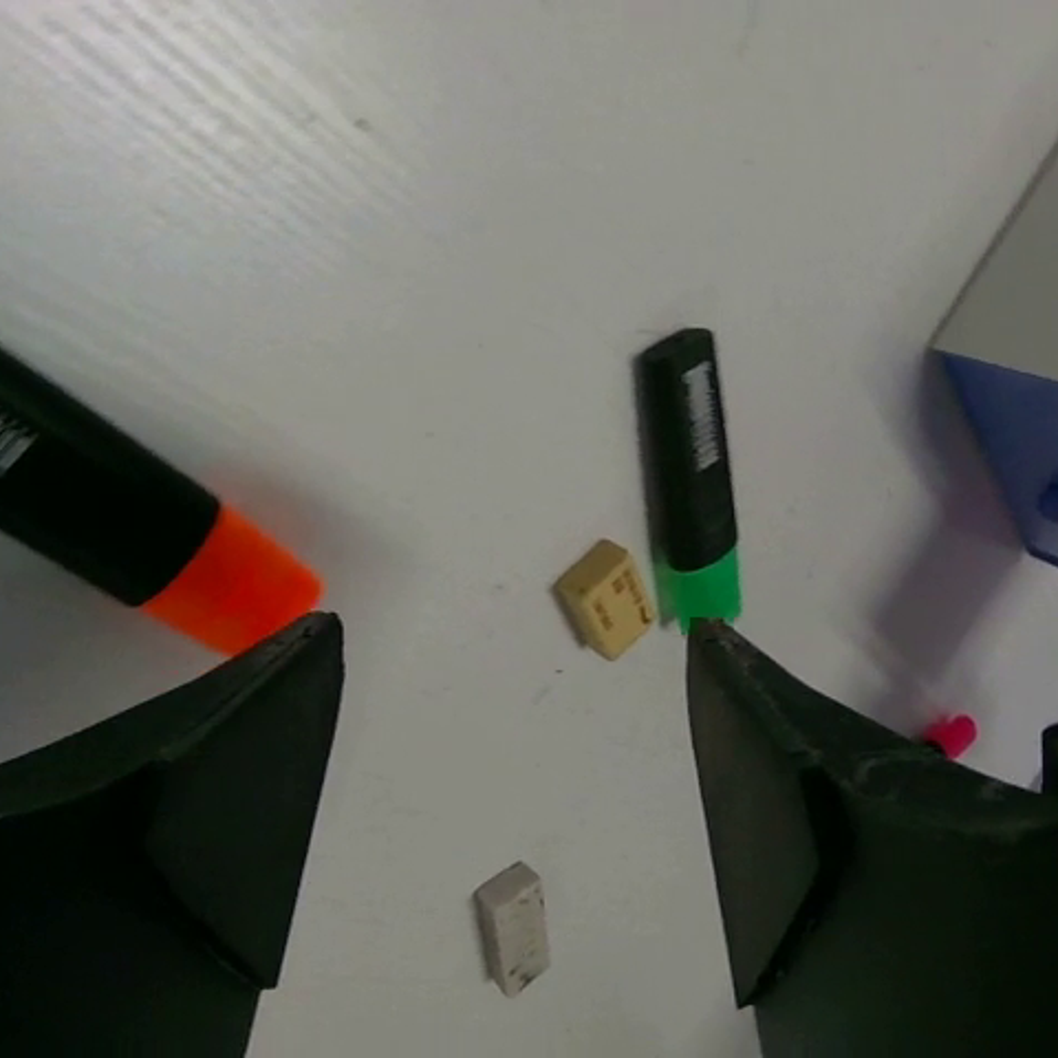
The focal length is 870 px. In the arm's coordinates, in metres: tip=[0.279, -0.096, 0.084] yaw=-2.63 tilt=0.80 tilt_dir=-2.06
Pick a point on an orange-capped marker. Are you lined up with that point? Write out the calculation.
Orange-capped marker: pixel (73, 499)
Spot straight below the gripper: (316, 499)
Error right in the picture ≈ -0.051 m
Error up in the picture ≈ 0.022 m
Picture right, in the arm's axes = (cos(yaw), sin(yaw)) = (cos(-2.63), sin(-2.63)) = (-0.872, -0.490)
Picture up, in the arm's axes = (-sin(yaw), cos(yaw)) = (0.490, -0.872)
Move = error right × picture right + error up × picture up = -0.051 × (-0.872, -0.490) + 0.022 × (0.490, -0.872) = (0.055, 0.006) m
Goal = tip + move = (0.279, -0.096) + (0.055, 0.006) = (0.334, -0.090) m
Distance to move = √(0.055² + 0.006²) = 0.055 m
Lined up (within 0.02 m)? 0.055 ≥ 0.02, so no
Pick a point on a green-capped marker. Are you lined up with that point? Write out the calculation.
Green-capped marker: pixel (691, 474)
Spot straight below the gripper: (316, 499)
Error right in the picture ≈ 0.110 m
Error up in the picture ≈ -0.019 m, ignoring height (the point only appears above the landing spot because of the viewpoint)
Picture right, in the arm's axes = (cos(yaw), sin(yaw)) = (cos(-2.63), sin(-2.63)) = (-0.872, -0.490)
Picture up, in the arm's axes = (-sin(yaw), cos(yaw)) = (0.490, -0.872)
Move = error right × picture right + error up × picture up = 0.110 × (-0.872, -0.490) + (-0.019) × (0.490, -0.872) = (-0.105, -0.037) m
Goal = tip + move = (0.279, -0.096) + (-0.105, -0.037) = (0.174, -0.133) m
Distance to move = √((-0.105)² + (-0.037)²) = 0.111 m
Lined up (within 0.02 m)? 0.111 ≥ 0.02, so no
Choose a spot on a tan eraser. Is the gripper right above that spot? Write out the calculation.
Tan eraser: pixel (607, 596)
Spot straight below the gripper: (316, 499)
Error right in the picture ≈ 0.080 m
Error up in the picture ≈ -0.051 m
Picture right, in the arm's axes = (cos(yaw), sin(yaw)) = (cos(-2.63), sin(-2.63)) = (-0.872, -0.490)
Picture up, in the arm's axes = (-sin(yaw), cos(yaw)) = (0.490, -0.872)
Move = error right × picture right + error up × picture up = 0.080 × (-0.872, -0.490) + (-0.051) × (0.490, -0.872) = (-0.095, 0.005) m
Goal = tip + move = (0.279, -0.096) + (-0.095, 0.005) = (0.184, -0.091) m
Distance to move = √((-0.095)² + 0.005²) = 0.095 m
Lined up (within 0.02 m)? 0.095 ≥ 0.02, so no
